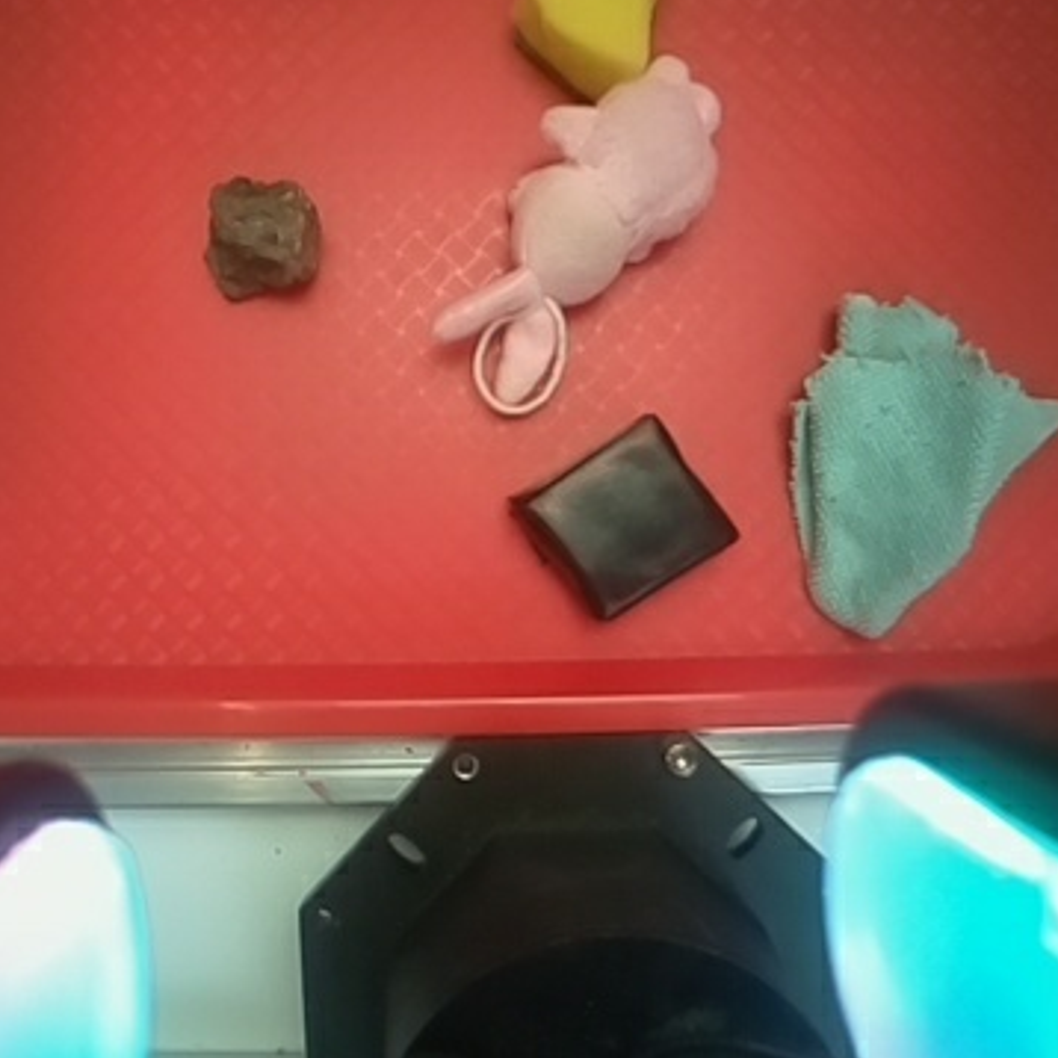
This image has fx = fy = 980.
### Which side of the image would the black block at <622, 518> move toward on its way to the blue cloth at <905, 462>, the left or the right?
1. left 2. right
2

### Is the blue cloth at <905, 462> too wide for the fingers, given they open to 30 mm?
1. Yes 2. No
1

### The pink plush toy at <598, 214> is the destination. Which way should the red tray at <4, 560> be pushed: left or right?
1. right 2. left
1

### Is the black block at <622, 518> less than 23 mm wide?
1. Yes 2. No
2

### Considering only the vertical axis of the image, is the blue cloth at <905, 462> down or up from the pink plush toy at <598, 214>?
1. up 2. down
2

